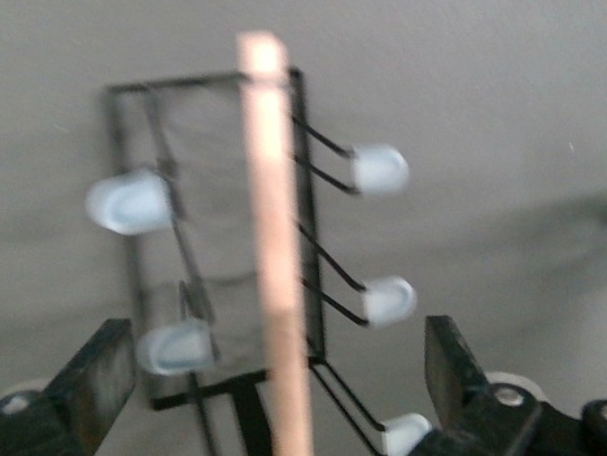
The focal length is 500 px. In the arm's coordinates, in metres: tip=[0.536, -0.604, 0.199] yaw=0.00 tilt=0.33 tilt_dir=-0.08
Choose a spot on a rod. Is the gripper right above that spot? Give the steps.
Rod: at (274, 231)
Spot straight below the gripper: (205, 219)
Gap right in the picture ~ 0.016 m
Gap up in the picture ~ 0.022 m (measured parallel to the ground, though from here the point appears below the landing spot)
Picture right, in the arm's axes = (cos(yaw), sin(yaw)) = (cos(0.00), sin(0.00)) = (1.000, 0.000)
Picture up, in the arm's axes = (-sin(yaw), cos(yaw)) = (0.000, 1.000)
Move = gap right * picture right + gap up * picture up = 0.016 * (1.000, 0.000) + 0.022 * (0.000, 1.000) = (0.016, 0.022) m
Goal = tip + move = (0.536, -0.604) + (0.016, 0.022) = (0.552, -0.582) m
Distance to move = sqrt(0.016**2 + 0.022**2) = 0.027 m
Lined up (within 0.02 m)? 0.027 >= 0.02, so no
